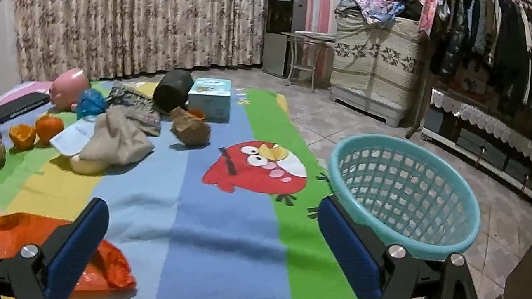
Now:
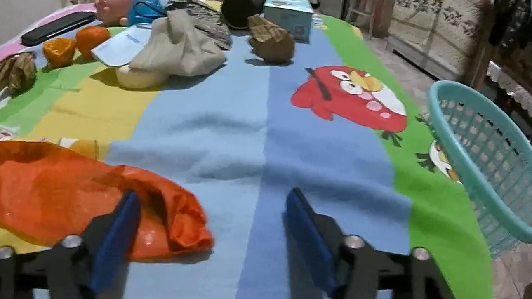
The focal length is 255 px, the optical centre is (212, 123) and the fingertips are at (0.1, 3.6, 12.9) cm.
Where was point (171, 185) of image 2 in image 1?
[106, 245]
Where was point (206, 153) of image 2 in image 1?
[131, 224]
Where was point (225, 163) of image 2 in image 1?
[145, 230]
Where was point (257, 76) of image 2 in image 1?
[178, 160]
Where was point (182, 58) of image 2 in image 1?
[118, 150]
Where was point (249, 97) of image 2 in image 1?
[168, 178]
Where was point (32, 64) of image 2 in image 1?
[2, 147]
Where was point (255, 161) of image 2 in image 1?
[166, 227]
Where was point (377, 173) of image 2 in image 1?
[264, 229]
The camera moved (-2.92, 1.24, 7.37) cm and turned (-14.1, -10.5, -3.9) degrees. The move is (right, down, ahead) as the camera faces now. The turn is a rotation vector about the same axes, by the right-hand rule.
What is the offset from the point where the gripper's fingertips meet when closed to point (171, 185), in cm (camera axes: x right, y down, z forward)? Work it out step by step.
In image 1: (106, 245)
Lens distortion: too large to triangulate
Depth: about 11.9 cm
Right of the camera = (x - centre x) * depth / focal length = (171 - 212) * 11.9 / 255 = -1.9 cm
Down from the camera = (y - centre y) * depth / focal length = (185 - 123) * 11.9 / 255 = 2.9 cm
Offset = (right, down, depth) - fingertips = (-1.9, 2.9, 11.9) - (0.1, 3.6, 12.9) = (-2.0, -0.7, -1.0) cm
Between the fingers? maybe
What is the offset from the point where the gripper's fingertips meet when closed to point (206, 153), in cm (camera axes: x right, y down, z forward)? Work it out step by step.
In image 1: (131, 224)
Lens distortion: too large to triangulate
Depth: about 14.9 cm
Right of the camera = (x - centre x) * depth / focal length = (206 - 212) * 14.9 / 255 = -0.4 cm
Down from the camera = (y - centre y) * depth / focal length = (153 - 123) * 14.9 / 255 = 1.8 cm
Offset = (right, down, depth) - fingertips = (-0.4, 1.8, 14.9) - (0.1, 3.6, 12.9) = (-0.5, -1.8, 2.0) cm
Between the fingers? no
